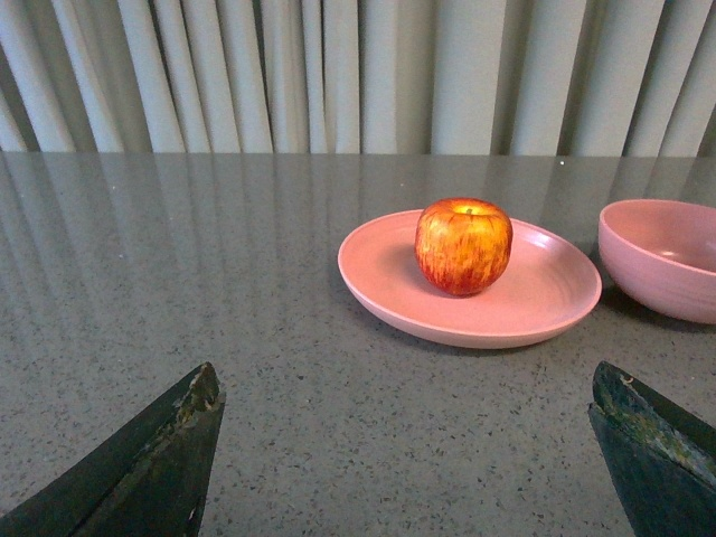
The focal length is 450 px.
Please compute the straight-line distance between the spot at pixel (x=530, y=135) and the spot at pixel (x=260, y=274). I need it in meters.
about 0.533 meters
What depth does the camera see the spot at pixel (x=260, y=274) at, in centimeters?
about 37.9 centimeters
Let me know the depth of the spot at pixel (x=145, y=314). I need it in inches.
about 12.8 inches
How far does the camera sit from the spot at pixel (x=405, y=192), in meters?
about 0.566 meters
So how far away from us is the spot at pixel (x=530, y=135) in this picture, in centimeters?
about 70.6 centimeters
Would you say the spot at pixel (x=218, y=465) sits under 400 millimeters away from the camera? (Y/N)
Y
